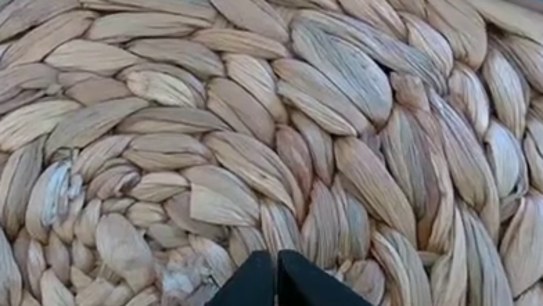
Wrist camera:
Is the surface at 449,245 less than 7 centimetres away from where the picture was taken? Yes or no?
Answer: No
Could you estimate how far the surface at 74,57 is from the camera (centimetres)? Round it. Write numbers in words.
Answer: Fifteen centimetres
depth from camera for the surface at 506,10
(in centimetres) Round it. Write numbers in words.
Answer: Seventeen centimetres
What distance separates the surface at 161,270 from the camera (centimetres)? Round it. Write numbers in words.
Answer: Thirteen centimetres
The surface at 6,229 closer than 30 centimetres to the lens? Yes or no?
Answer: Yes
